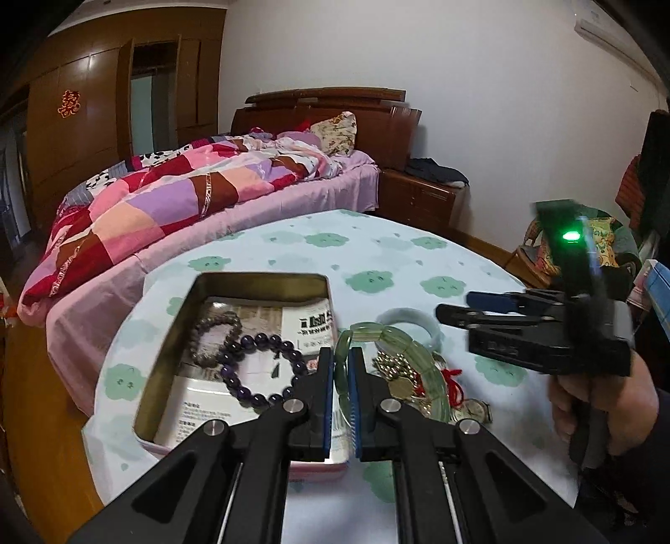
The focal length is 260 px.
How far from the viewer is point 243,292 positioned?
0.283 m

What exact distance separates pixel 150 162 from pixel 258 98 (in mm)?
1354

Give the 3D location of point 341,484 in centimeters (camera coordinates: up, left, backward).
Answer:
(-14.1, -0.3, -14.6)

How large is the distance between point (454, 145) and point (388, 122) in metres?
0.500

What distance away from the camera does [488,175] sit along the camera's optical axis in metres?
1.459

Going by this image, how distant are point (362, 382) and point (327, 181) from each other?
1322 mm

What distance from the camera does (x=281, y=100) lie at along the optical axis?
1.932m

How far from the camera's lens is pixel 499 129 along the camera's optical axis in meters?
1.238

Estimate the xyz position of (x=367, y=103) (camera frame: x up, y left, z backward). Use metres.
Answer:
(1.368, -0.222, -1.540)

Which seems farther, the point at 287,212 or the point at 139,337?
the point at 287,212

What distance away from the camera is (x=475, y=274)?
1.206ft

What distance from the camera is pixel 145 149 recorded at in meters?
2.513

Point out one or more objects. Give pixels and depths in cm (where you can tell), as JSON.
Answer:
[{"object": "watch", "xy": [473, 408], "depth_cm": 18.8}, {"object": "patchwork quilt", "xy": [167, 196], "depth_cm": 70.7}, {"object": "brown bead bracelet", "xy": [213, 330]}, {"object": "open tin box", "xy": [176, 334], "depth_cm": 19.9}, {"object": "green stone bracelet", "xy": [401, 339]}, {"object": "purple bead bracelet", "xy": [263, 368]}]

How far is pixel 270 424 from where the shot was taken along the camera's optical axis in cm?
6.7

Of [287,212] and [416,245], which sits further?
[287,212]

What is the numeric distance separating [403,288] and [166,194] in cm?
84.5

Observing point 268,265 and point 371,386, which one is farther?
point 268,265

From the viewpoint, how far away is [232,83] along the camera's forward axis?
224.5 centimetres
